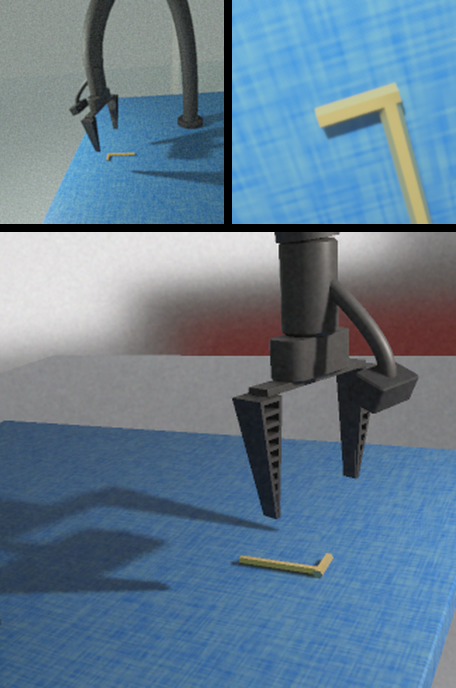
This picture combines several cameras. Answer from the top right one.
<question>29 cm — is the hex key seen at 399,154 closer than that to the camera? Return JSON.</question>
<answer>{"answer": true}</answer>
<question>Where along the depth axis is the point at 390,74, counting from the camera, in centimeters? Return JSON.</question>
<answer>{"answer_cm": 16.9}</answer>
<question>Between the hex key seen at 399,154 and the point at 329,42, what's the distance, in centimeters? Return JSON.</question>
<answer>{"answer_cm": 5.2}</answer>
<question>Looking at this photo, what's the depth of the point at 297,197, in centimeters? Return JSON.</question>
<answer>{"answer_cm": 18.3}</answer>
